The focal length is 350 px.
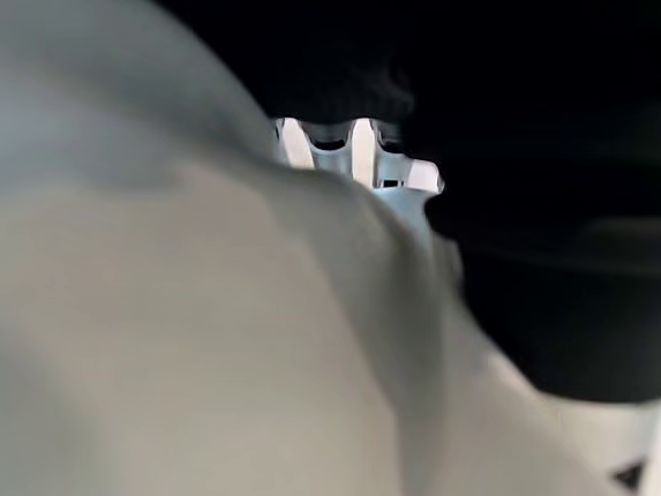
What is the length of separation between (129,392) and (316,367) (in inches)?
1.34

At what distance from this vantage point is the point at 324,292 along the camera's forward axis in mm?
81

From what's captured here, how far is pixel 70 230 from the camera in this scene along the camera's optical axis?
0.069m

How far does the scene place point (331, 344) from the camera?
3.03 inches

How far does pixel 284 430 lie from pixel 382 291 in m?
0.037

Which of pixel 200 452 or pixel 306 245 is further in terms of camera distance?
pixel 306 245

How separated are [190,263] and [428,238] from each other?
0.060 m

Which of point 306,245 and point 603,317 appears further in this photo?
point 306,245

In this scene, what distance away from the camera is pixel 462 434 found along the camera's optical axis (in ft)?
0.237

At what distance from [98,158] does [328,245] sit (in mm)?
51

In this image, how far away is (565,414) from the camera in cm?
7.1

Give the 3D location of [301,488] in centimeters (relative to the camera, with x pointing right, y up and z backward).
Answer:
(-0.5, -4.5, -6.4)

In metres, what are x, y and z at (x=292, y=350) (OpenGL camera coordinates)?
(-0.008, -0.022, -0.074)

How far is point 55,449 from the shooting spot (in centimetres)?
5.5

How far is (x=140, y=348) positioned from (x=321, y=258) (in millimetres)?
41

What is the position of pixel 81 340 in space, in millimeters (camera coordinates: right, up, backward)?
(-43, -16, -62)

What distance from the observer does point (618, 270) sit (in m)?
0.057

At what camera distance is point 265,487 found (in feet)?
0.206

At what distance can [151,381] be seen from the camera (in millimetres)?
63
